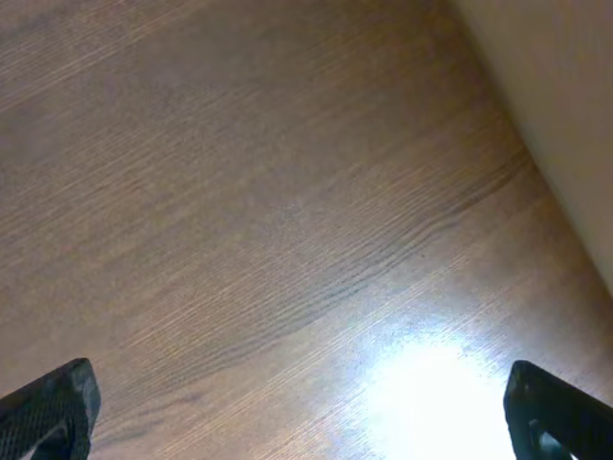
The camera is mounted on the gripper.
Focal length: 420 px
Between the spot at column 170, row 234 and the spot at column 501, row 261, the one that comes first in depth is the spot at column 170, row 234.
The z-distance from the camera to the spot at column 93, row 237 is 0.327 metres.
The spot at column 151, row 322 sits 0.333 metres from the camera.
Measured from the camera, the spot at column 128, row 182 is 0.332 metres away.
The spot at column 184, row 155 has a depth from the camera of 0.340 metres.
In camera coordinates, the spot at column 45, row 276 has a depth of 0.320 metres.
